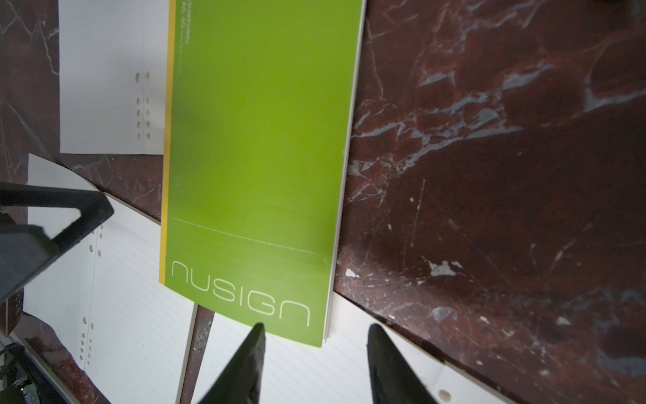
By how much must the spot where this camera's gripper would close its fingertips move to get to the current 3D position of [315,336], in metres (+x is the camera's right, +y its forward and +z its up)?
(-0.001, 0.048, -0.028)

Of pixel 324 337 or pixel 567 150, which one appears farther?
pixel 324 337

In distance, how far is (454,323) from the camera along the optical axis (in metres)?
0.12

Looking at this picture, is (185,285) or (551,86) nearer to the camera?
(551,86)

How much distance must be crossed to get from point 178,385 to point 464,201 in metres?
0.27

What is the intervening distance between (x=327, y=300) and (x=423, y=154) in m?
0.10

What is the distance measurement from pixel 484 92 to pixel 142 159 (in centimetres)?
26.5

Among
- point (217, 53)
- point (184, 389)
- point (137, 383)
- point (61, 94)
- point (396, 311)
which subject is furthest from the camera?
point (61, 94)

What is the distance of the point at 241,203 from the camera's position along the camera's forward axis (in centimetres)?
15.4

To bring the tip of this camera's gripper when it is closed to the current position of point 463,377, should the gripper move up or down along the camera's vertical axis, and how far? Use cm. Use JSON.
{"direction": "down", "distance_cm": 3.3}

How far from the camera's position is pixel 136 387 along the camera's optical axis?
0.23 m

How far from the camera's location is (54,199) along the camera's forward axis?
130 millimetres

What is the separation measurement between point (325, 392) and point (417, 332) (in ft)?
0.24

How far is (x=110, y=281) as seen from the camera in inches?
9.37

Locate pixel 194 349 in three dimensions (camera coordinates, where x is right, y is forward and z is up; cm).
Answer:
(-10.5, 19.7, -11.9)

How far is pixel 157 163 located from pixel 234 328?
150 mm

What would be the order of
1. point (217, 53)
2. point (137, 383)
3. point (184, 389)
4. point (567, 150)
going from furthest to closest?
point (137, 383) > point (184, 389) > point (217, 53) > point (567, 150)

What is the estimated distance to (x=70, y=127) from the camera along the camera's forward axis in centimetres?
25.2

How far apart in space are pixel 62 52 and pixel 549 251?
0.45m

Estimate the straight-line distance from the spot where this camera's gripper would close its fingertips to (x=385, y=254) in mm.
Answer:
58

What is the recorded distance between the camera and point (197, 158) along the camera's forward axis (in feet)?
0.54

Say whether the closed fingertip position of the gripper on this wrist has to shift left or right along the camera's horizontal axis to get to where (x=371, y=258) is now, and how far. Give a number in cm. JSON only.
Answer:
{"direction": "right", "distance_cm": 3.3}

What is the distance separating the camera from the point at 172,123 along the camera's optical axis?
174 mm

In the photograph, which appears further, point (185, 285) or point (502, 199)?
point (185, 285)

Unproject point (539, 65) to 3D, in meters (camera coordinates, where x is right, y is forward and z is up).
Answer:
(0.100, 0.101, 0.057)

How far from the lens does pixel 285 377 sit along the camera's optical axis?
0.525 ft

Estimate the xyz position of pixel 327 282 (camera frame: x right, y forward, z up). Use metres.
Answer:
(0.007, 0.139, -0.045)
